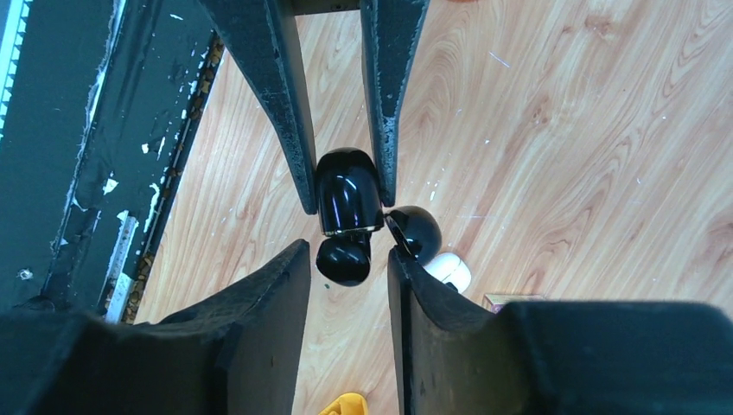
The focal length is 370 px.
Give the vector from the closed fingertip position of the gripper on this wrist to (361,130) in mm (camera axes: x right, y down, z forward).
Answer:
(5, -83, 171)

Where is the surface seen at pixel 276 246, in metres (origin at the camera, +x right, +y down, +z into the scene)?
(-0.079, 0.038, 0.340)

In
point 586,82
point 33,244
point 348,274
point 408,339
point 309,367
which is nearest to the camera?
point 408,339

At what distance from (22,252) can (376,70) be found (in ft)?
1.18

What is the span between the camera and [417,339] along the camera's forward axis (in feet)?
0.23

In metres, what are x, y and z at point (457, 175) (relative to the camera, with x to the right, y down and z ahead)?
(0.088, -0.027, 0.345)

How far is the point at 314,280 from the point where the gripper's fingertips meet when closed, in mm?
216

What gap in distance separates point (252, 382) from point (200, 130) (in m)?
0.27

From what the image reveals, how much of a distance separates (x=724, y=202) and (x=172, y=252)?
56.6 cm

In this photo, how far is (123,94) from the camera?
28.6cm

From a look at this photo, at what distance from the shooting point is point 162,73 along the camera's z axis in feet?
0.94

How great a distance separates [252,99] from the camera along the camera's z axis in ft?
0.98

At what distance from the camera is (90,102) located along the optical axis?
0.919ft

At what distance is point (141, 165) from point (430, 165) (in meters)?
0.25

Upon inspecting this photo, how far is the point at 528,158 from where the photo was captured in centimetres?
35.1

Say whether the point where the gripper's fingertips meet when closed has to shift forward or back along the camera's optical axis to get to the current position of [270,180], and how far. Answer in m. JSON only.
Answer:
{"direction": "forward", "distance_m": 0.172}

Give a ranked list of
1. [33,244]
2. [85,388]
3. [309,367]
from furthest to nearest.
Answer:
[309,367], [33,244], [85,388]

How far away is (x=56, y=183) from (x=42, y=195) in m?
0.01

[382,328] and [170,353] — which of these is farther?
[382,328]

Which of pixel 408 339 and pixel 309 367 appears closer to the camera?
pixel 408 339

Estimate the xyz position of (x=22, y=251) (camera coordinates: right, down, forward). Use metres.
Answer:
(-0.282, 0.038, 0.304)

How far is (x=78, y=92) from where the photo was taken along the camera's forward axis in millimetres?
278

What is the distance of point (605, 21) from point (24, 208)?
51.5 centimetres

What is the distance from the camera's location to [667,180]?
1.246 feet

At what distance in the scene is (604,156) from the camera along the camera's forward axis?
14.25 inches

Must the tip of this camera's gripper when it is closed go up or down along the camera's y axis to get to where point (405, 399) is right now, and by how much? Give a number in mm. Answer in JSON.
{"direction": "down", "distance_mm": 29}
